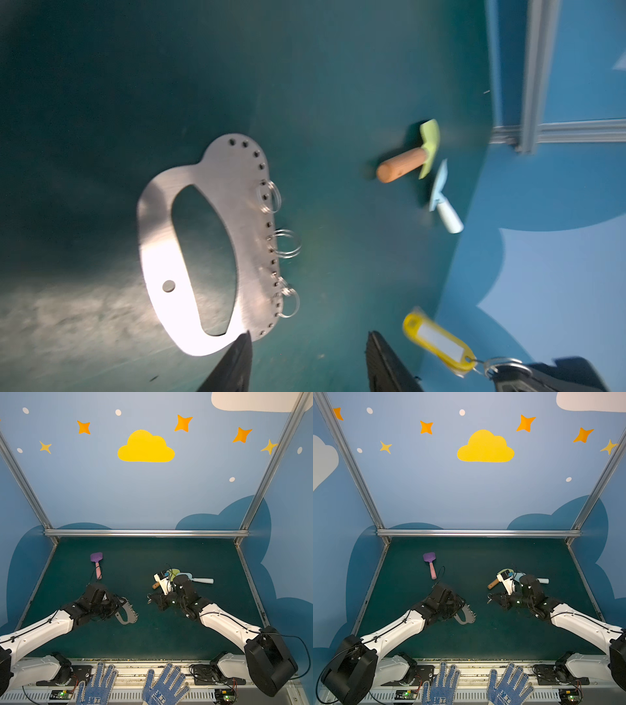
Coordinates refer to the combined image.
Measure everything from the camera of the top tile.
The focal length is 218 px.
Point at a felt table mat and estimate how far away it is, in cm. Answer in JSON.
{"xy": [101, 101], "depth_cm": 9.4}
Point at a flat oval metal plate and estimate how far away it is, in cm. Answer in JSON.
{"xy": [160, 257], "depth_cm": 12.1}
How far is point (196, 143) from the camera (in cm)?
12.1
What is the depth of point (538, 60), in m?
0.394
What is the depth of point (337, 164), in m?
0.204
